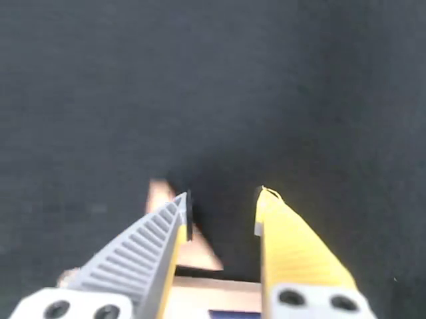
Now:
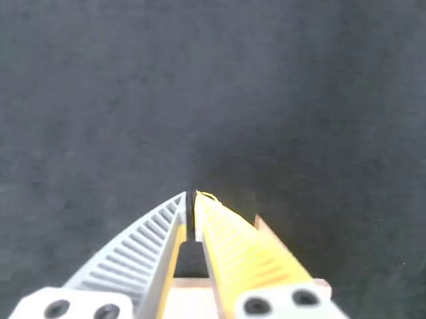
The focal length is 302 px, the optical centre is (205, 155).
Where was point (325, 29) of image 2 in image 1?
[342, 20]
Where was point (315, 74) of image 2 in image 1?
[328, 67]
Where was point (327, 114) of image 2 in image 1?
[335, 112]
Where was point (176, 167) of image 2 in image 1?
[170, 154]
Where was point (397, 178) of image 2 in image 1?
[399, 186]
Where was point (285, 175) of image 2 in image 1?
[285, 172]
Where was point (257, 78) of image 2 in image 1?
[266, 64]
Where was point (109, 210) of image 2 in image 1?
[90, 195]
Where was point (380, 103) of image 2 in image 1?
[390, 105]
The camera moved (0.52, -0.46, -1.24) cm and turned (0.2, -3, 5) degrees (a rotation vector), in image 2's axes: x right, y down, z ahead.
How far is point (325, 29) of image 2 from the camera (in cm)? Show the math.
Match in image 1: (342, 20)
Lens distortion: small
With the camera's turn undone = (342, 20) rotated by (-0.2, 3, -5) degrees = (349, 6)
Parallax in x = 349 - 325 = 24 px
Pixels from centre = 349 - 205 = 144 px
Depth = (focal length * move right - pixels from centre * move ahead) / parallax = (302 * 0.52 - 144 * (-1.24)) / 24 = (157.04 - (-178.56)) / 24 = 335.6 / 24 = 14.0 cm
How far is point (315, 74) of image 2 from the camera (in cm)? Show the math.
Match in image 1: (328, 67)
Lens distortion: small
With the camera's turn undone = (328, 67) rotated by (-0.2, 3, -5) degrees = (338, 55)
Parallax in x = 338 - 315 = 23 px
Pixels from centre = 338 - 205 = 133 px
Depth = (focal length * move right - pixels from centre * move ahead) / parallax = (302 * 0.52 - 133 * (-1.24)) / 23 = (157.04 - (-164.92)) / 23 = 321.96 / 23 = 14.0 cm
